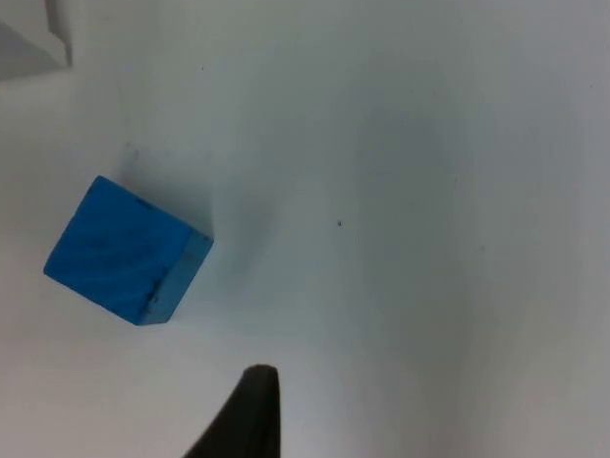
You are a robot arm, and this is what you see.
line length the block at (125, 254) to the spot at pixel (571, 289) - 21.6 centimetres
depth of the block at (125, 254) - 26.1 centimetres
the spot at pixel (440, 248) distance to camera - 30.6 centimetres
